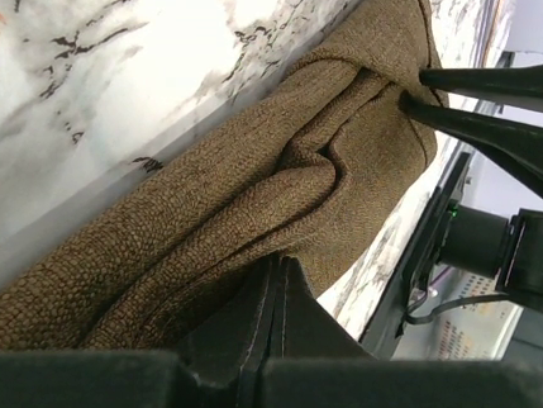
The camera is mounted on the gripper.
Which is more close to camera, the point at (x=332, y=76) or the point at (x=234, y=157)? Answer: the point at (x=234, y=157)
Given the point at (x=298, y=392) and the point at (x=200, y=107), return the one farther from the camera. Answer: the point at (x=200, y=107)
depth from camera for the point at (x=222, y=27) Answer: 11.1 centimetres
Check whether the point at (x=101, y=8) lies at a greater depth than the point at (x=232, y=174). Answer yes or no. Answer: no
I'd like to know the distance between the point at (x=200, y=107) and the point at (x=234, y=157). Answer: 1.4 centimetres
